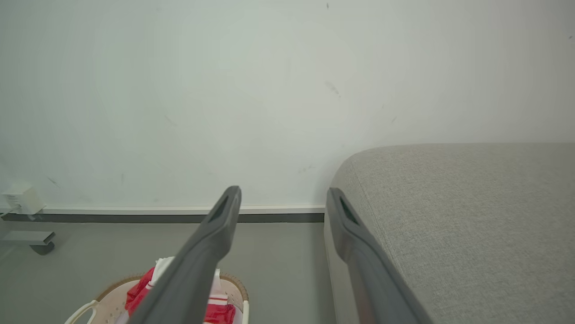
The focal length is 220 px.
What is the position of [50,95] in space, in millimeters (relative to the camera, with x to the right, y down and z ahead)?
(-625, -223, 548)

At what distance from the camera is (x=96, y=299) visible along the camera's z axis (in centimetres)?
39.3

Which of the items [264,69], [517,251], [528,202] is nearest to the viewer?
[517,251]

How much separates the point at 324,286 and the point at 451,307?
0.410 m

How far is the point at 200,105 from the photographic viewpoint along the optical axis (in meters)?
0.556

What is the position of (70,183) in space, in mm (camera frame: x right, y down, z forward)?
(-722, 16, 708)

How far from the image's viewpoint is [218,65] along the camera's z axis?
506 millimetres

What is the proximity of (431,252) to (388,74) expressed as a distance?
42.6cm

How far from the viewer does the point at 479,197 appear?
27.5 centimetres

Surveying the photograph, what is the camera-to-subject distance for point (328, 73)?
0.506 m

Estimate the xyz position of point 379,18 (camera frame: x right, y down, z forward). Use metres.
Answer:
(0.195, -0.334, 0.443)

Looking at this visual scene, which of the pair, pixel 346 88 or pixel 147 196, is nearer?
pixel 346 88

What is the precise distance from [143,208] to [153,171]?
6.68 inches

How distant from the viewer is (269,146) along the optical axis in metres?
0.612

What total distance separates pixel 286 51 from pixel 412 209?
41.3 centimetres

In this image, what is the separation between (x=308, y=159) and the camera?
0.633 meters

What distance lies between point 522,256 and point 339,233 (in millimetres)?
250

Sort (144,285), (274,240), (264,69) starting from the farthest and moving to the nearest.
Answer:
(274,240), (264,69), (144,285)

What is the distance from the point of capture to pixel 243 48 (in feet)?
1.590

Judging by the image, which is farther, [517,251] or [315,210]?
[315,210]

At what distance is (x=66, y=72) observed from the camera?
0.517m

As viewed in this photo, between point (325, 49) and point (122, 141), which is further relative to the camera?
point (122, 141)

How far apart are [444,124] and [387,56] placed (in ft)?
0.797
